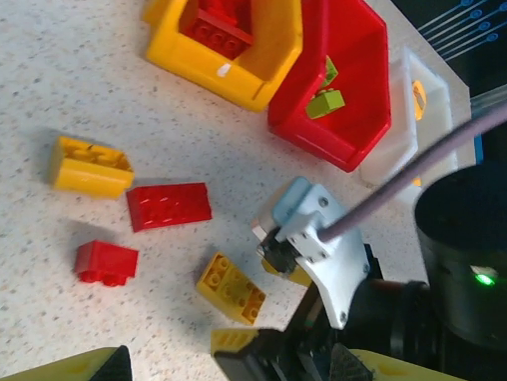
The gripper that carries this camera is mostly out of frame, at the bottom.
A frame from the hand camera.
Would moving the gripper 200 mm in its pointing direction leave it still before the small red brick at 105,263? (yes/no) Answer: no
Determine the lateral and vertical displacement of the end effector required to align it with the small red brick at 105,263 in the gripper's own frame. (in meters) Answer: 0.081 m to the left, then 0.060 m down
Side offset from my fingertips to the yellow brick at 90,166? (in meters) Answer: 0.090 m to the left
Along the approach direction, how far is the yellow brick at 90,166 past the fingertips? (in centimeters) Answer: 16.6 cm
